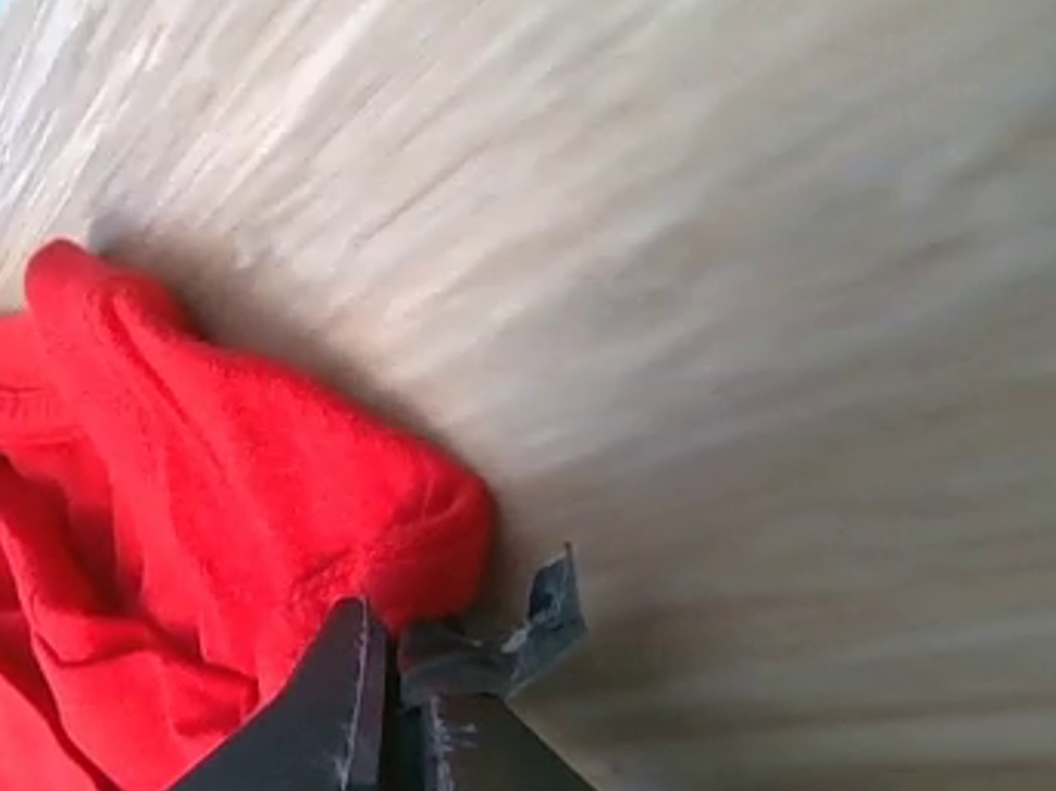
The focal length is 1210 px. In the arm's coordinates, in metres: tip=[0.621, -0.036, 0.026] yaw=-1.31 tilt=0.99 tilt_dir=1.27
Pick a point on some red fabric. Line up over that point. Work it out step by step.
Red fabric: at (118, 570)
Going straight down, the gripper lands at: (439, 605)
Error right in the picture: about -0.079 m
Error up in the picture: about -0.025 m, after correcting for the viewing angle (in raw pixels, the point is above the landing spot)
Picture right, in the arm's axes = (cos(yaw), sin(yaw)) = (cos(-1.31), sin(-1.31)) = (0.258, -0.966)
Picture up, in the arm's axes = (-sin(yaw), cos(yaw)) = (0.966, 0.258)
Move = error right * picture right + error up * picture up = -0.079 * (0.258, -0.966) + (-0.025) * (0.966, 0.258) = (-0.045, 0.070) m
Goal = tip + move = (0.621, -0.036) + (-0.045, 0.070) = (0.576, 0.034) m
Length of the move = sqrt((-0.045)^2 + 0.070^2) = 0.083 m
Lined up before the move (within 0.02 m)? 0.083 >= 0.02, so no
